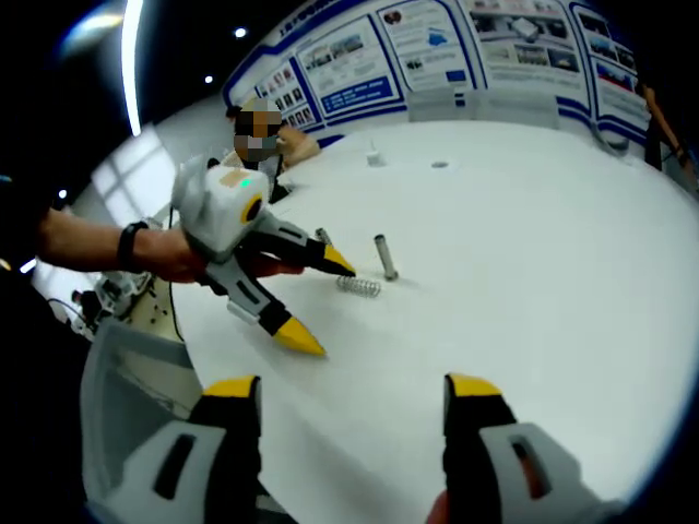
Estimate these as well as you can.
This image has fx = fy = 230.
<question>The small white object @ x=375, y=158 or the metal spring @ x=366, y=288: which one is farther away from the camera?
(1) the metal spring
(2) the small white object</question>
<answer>2</answer>
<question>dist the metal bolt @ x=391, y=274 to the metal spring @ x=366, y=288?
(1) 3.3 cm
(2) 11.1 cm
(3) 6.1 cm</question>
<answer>1</answer>
